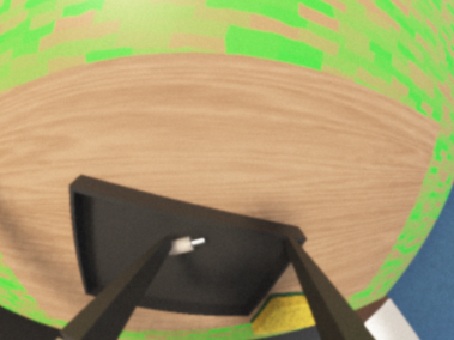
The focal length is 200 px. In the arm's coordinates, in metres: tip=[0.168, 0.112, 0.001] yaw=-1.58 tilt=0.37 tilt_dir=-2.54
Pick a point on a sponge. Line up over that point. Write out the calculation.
Sponge: at (282, 314)
Where the gripper would land: (224, 228)
Error right in the picture ≈ 0.058 m
Error up in the picture ≈ -0.131 m
Picture right, in the arm's axes = (cos(yaw), sin(yaw)) = (cos(-1.58), sin(-1.58)) = (-0.009, -1.000)
Picture up, in the arm's axes = (-sin(yaw), cos(yaw)) = (1.000, -0.009)
Move = error right × picture right + error up × picture up = 0.058 × (-0.009, -1.000) + (-0.131) × (1.000, -0.009) = (-0.132, -0.057) m
New position = tip + move = (0.168, 0.112) + (-0.132, -0.057) = (0.036, 0.055) m
Distance to move = √((-0.132)² + (-0.057)²) = 0.144 m
Lined up already (within 0.02 m)? 0.144 ≥ 0.02, so no
